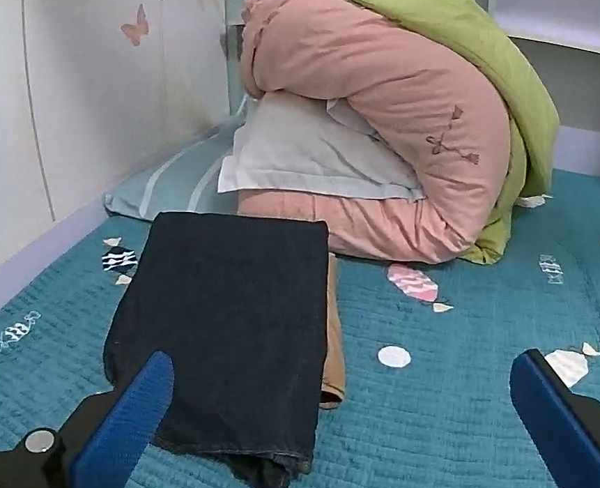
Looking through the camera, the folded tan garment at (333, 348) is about 483 millimeters away.
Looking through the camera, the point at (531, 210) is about 895 millimeters away.
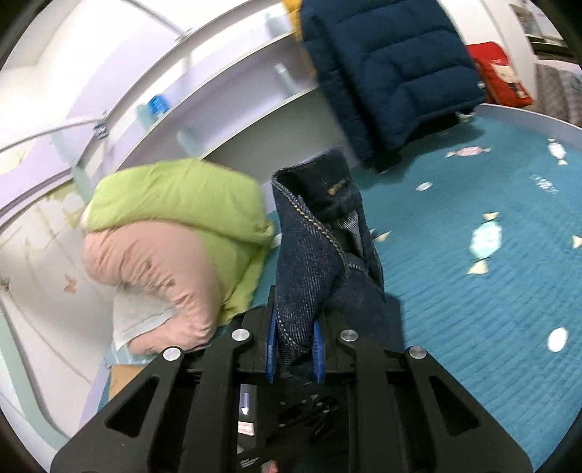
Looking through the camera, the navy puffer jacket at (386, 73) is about 430 millimeters away.
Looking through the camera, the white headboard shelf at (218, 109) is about 758 millimeters away.
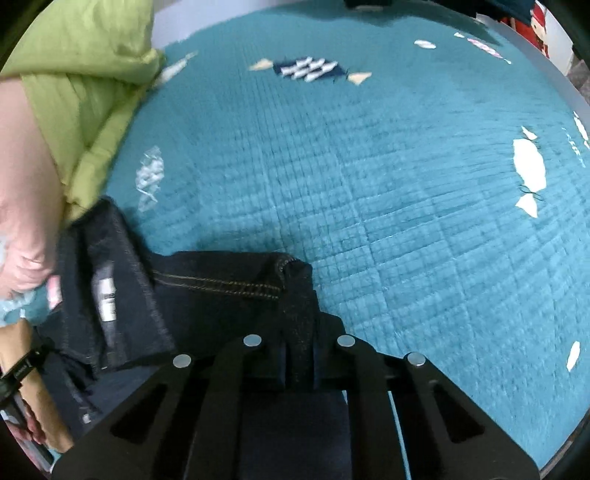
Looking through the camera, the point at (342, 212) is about 172 millimeters away.
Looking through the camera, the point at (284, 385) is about 64 millimeters away.
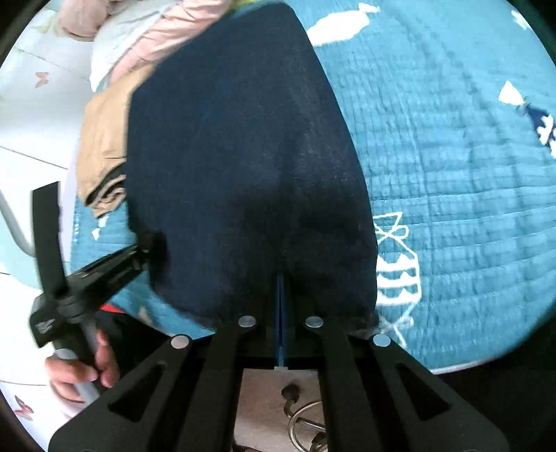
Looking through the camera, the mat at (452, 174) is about 89 millimeters away.
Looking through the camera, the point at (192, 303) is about 162 millimeters away.
